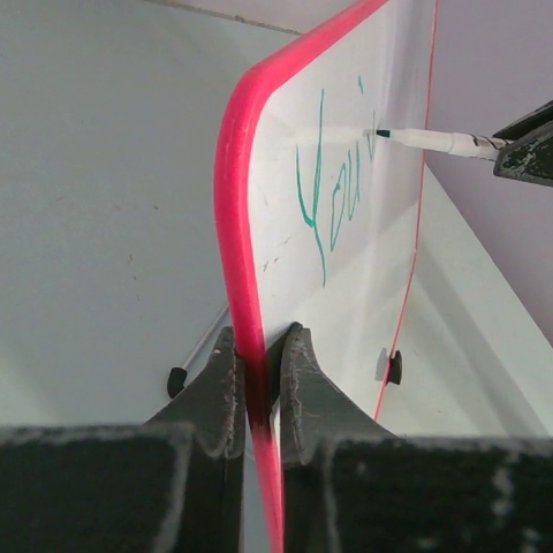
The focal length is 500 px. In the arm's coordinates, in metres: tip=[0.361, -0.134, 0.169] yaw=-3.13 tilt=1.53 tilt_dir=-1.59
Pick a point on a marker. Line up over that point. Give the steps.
Marker: at (461, 144)
Spot straight below the gripper: (267, 340)
Offset right in the picture ≈ 0.079 m
Offset up in the picture ≈ 0.111 m
Picture right, in the arm's axes = (cos(yaw), sin(yaw)) = (cos(-3.13), sin(-3.13)) = (-1.000, -0.012)
Picture up, in the arm's axes = (-sin(yaw), cos(yaw)) = (0.012, -1.000)
Move = offset right * picture right + offset up * picture up = 0.079 * (-1.000, -0.012) + 0.111 * (0.012, -1.000) = (-0.078, -0.112) m
Target = tip + move = (0.361, -0.134) + (-0.078, -0.112) = (0.283, -0.246) m
Length of the move = sqrt((-0.078)^2 + (-0.112)^2) = 0.136 m
Already lined up (within 0.02 m)? 0.136 >= 0.02, so no
